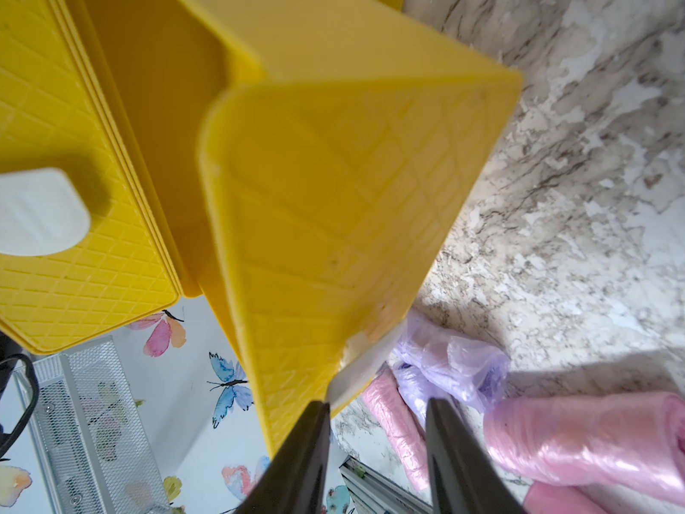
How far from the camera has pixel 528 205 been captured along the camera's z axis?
0.137m

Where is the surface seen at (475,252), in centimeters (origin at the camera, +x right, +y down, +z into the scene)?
(8.4, -0.3, 17.3)

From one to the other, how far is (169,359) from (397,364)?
543 mm

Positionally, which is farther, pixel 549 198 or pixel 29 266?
pixel 29 266

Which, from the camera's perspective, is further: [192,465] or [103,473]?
[192,465]

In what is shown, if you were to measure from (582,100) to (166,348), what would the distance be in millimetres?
743

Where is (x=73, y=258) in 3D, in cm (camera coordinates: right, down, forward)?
(-13.1, 0.1, 15.5)

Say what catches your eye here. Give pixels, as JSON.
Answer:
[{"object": "white handle", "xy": [358, 370]}]

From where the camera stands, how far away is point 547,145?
0.121m

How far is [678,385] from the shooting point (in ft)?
0.350

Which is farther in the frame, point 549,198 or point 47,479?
point 47,479

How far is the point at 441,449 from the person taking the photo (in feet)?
0.249

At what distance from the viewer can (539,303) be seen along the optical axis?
14.7cm

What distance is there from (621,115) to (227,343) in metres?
0.719

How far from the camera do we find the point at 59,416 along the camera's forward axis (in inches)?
20.62

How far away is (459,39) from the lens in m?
0.141

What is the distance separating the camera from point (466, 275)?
7.25 inches

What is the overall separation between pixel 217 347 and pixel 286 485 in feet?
2.219
